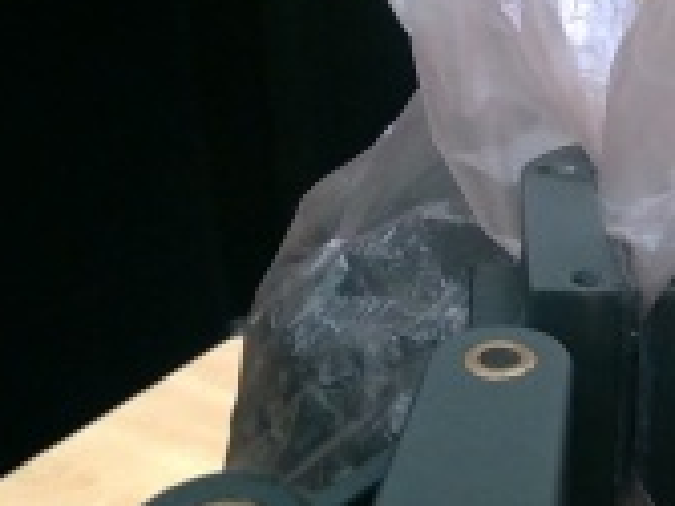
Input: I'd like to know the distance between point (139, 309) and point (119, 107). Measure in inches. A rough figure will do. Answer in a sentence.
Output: Measured point to point, point (139, 309) and point (119, 107) are 13 inches apart.
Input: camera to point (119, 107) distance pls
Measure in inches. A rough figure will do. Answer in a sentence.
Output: The camera is separated from point (119, 107) by 56 inches.
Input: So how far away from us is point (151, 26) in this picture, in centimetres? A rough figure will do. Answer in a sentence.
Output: The depth of point (151, 26) is 142 centimetres.
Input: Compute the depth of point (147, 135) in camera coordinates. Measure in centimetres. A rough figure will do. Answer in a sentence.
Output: The distance from the camera to point (147, 135) is 147 centimetres.
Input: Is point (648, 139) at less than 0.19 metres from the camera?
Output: Yes.
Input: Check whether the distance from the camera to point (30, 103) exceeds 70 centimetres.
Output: Yes.
